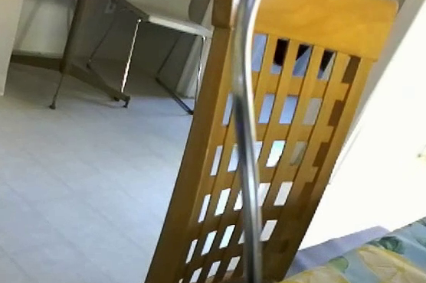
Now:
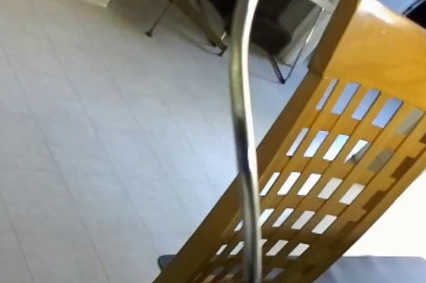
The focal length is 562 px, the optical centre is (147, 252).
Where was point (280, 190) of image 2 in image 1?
[229, 166]
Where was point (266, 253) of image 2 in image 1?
[241, 241]
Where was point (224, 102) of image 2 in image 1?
[146, 145]
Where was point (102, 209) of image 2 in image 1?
[62, 276]
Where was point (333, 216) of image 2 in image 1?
[289, 182]
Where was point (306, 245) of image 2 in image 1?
[273, 222]
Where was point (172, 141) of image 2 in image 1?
[107, 193]
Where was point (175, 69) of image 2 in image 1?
[87, 130]
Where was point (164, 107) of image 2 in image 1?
[89, 166]
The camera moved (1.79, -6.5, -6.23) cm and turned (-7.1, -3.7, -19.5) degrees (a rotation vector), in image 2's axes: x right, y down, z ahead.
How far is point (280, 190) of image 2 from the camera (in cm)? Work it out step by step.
Match in image 1: (229, 166)
Lens distortion: small
With the camera's turn undone = (229, 166) rotated by (7.1, 3.7, 19.5) degrees = (305, 133)
Disparity in y = 133 - 190 = -57 px
Pixels from centre = 133 - 252 = -119 px
Depth = (focal length × move down - pixels from centre × move ahead) / disparity = (562 × (-6.5) - (-119) × (-6.23)) / (-57) = (-3653 - 741.37) / (-57) = -4394.37 / (-57) = 77.1 cm
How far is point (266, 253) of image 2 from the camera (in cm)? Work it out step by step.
Match in image 1: (241, 241)
Lens distortion: small
With the camera's turn undone = (241, 241) rotated by (7.1, 3.7, 19.5) degrees = (289, 211)
Disparity in y = 211 - 253 = -42 px
Pixels from centre = 211 - 252 = -41 px
Depth = (focal length × move down - pixels from centre × move ahead) / disparity = (562 × (-6.5) - (-41) × (-6.23)) / (-42) = (-3653 - 255.43) / (-42) = -3908.43 / (-42) = 93.1 cm
